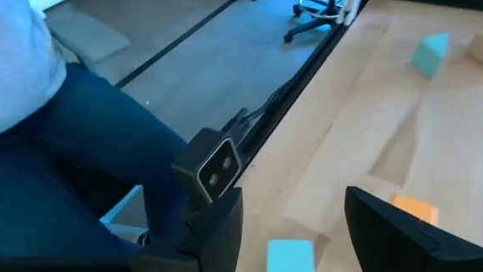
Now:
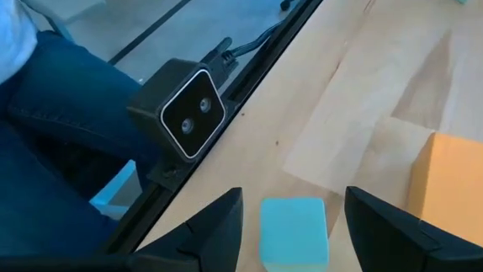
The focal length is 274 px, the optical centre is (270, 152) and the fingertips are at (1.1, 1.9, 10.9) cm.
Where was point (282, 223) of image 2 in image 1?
[282, 259]
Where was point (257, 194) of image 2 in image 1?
[264, 233]
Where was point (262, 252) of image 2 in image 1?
out of view
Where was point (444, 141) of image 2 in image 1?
[402, 201]
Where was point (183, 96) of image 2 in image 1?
[213, 159]
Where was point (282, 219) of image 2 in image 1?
[282, 256]
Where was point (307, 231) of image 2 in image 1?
[300, 265]
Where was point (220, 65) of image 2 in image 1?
[238, 129]
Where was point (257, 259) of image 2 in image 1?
out of view
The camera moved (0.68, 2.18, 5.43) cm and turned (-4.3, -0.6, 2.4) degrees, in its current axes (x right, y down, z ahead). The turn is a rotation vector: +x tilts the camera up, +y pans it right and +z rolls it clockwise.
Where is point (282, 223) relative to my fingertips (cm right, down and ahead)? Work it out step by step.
In image 1: (282, 259)
Lens distortion: small, but there's too little parallax to triangulate reliably
Estimated depth ≈ 12.3 cm
Right of the camera = (x − centre x) × depth / focal length = (282 − 270) × 12.3 / 274 = 0.5 cm
Down from the camera = (y − centre y) × depth / focal length = (223 − 152) × 12.3 / 274 = 3.2 cm
From the fingertips = (right, down, depth) − fingertips = (0.5, 3.2, 12.3) − (1.1, 1.9, 10.9) = (-0.6, 1.3, 1.4) cm
Is that point where the fingertips would close? maybe
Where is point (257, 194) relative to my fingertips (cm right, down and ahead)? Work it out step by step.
In image 1: (264, 233)
Lens distortion: small
Corrected for the turn = (264, 233) rotated by (4.3, 0.6, -2.4) degrees = (270, 211)
Parallax in y = 211 − 194 = 17 px
Pixels from centre = 211 − 152 = 59 px
Depth = (focal length × move down − pixels from centre × move ahead) / parallax = (274 × 2.18 − 59 × 5.43) / 17 = (597.32 − 320.37) / 17 = 276.95 / 17 = 16.3 cm
Right of the camera = (x − centre x) × depth / focal length = (257 − 270) × 16.3 / 274 = -0.8 cm
Down from the camera = (y − centre y) × depth / focal length = (194 − 152) × 16.3 / 274 = 2.5 cm
From the fingertips = (right, down, depth) − fingertips = (-0.8, 2.5, 16.3) − (1.1, 1.9, 10.9) = (-1.9, 0.6, 5.4) cm
Is that point where the fingertips would close? no
